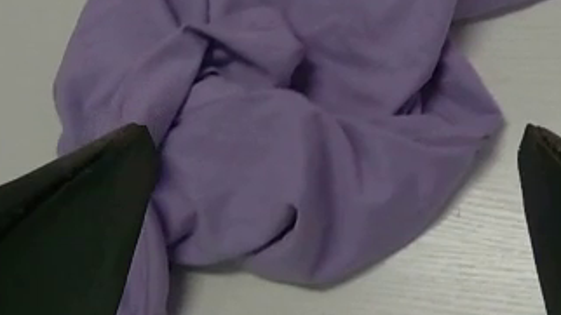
How far must the jaws travel forward to reach the level of the purple cloth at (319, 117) in millimeters? Answer: 137 mm along the approach axis.
how far sideways is the purple cloth from the tool tip
Report lengths in millimeters. Answer: Close to 20 mm left.
